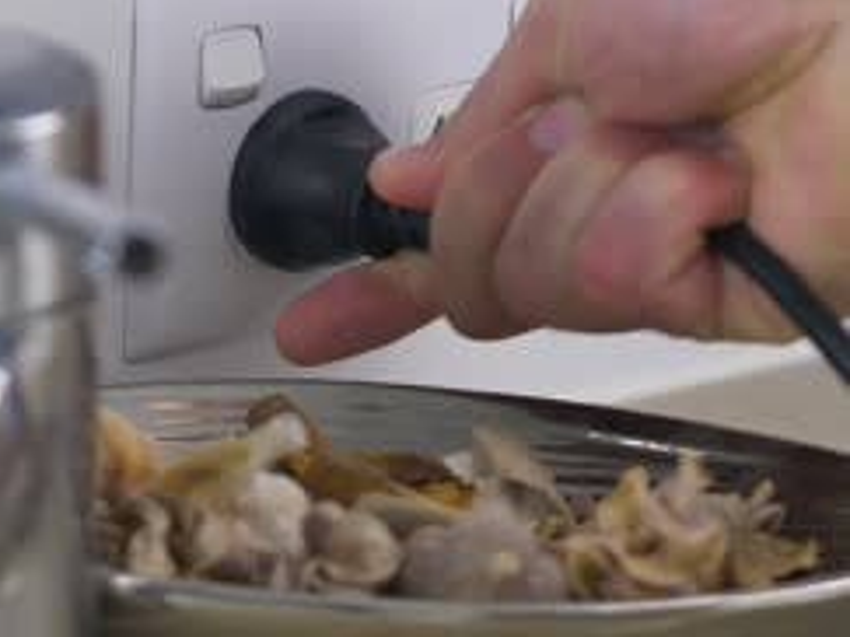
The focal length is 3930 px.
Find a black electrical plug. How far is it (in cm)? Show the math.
Location: (316, 187)
Edges: (260, 117), (379, 257)
Apparent size = √((379 - 260)² + (257 - 117)²) = 184 px
Actual size ≈ 3.4 cm
Depth = focal length × actual size / apparent size = 3930 × 3.4 / 184 = 72.6 cm
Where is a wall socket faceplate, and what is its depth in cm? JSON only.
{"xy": [285, 47], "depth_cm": 72.2}
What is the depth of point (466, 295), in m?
0.685
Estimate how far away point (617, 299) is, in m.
0.658
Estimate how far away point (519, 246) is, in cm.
67.0
